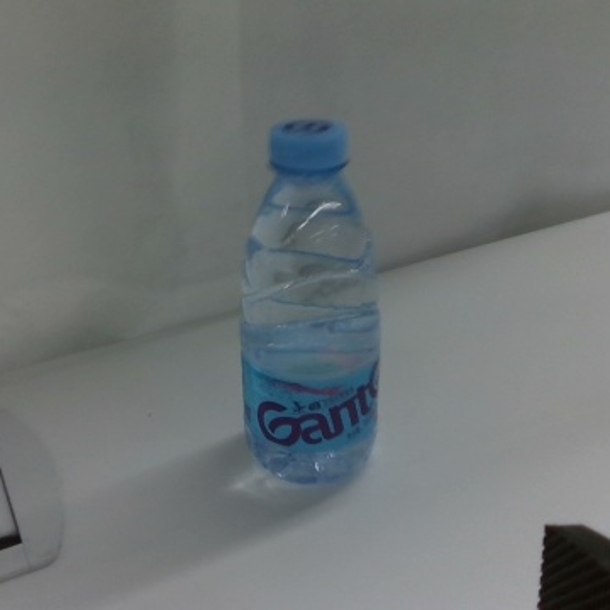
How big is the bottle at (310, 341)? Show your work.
Real size ≈ 16.5 cm
Edge pixels: (310, 121), (310, 483)
Size in pixels = 483 − 121 = 362 px
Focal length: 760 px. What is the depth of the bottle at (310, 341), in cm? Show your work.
Distance from the camera = focal length × real size / size in pixels = 760 × 16.5 / 362 = 34.6 cm
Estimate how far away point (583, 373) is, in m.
0.423
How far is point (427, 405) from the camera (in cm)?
40.4
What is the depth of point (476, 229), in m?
0.611
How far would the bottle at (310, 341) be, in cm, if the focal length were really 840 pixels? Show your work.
Distance from the camera = focal length × real size / size in pixels = 840 × 16.5 / 362 = 38.3 cm
